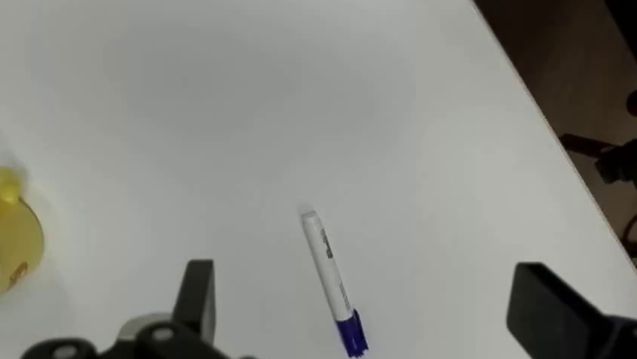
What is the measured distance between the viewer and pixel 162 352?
105 mm

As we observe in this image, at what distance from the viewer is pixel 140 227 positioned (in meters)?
0.459

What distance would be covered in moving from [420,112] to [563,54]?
0.869 meters

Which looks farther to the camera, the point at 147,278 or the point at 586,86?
the point at 586,86

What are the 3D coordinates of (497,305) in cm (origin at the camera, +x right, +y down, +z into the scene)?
(15.0, 10.7, 47.8)

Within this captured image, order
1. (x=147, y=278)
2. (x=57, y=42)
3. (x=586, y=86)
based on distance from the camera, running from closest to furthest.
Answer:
(x=57, y=42) → (x=147, y=278) → (x=586, y=86)

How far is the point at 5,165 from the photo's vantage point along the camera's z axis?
1.470ft

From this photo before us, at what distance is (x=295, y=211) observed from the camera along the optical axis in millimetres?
459

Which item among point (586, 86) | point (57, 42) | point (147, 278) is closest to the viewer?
point (57, 42)

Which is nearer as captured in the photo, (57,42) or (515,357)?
(57,42)

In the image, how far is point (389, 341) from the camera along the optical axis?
0.482 m

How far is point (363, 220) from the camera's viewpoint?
0.461 metres

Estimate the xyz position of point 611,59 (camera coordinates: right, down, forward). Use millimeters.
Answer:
(582, -236, 1190)

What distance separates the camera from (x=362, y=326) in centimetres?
47.9

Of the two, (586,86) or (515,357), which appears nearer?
(515,357)

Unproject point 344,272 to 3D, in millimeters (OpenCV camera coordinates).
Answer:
(21, 79, 469)

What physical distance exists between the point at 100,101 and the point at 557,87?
1014 millimetres

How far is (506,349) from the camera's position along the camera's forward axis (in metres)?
0.486

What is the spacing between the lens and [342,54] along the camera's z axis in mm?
436

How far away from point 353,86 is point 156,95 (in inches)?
6.18

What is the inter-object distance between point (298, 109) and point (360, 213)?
99 mm

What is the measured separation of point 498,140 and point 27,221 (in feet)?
1.270

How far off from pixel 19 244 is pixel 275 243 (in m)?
0.206
